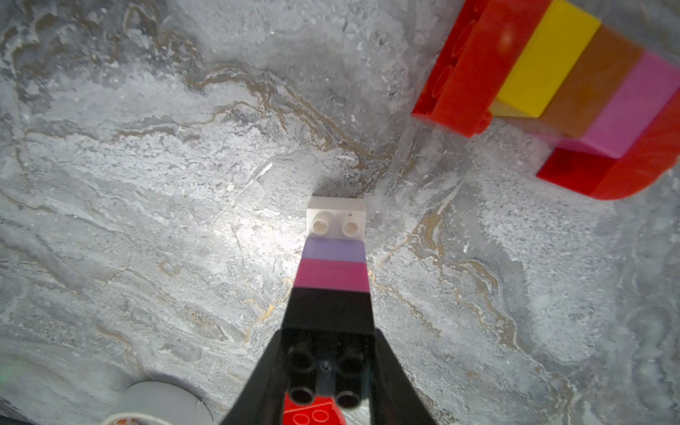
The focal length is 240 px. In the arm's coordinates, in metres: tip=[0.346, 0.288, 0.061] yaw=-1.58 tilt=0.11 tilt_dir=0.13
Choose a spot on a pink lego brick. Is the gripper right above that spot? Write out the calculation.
Pink lego brick: at (319, 273)
Spot straight below the gripper: (331, 343)
Offset right in the picture ≈ -0.006 m
Offset up in the picture ≈ 0.020 m
Picture right, in the arm's axes = (cos(yaw), sin(yaw)) = (cos(-1.58), sin(-1.58)) = (-0.009, -1.000)
Picture up, in the arm's axes = (-sin(yaw), cos(yaw)) = (1.000, -0.009)
Move = offset right × picture right + offset up × picture up = -0.006 × (-0.009, -1.000) + 0.020 × (1.000, -0.009) = (0.020, 0.006) m
Goal = tip + move = (0.346, 0.288) + (0.020, 0.006) = (0.366, 0.294) m
Length of the move = √(0.020² + 0.006²) = 0.021 m
Lined up (within 0.02 m)? 0.021 ≥ 0.02, so no
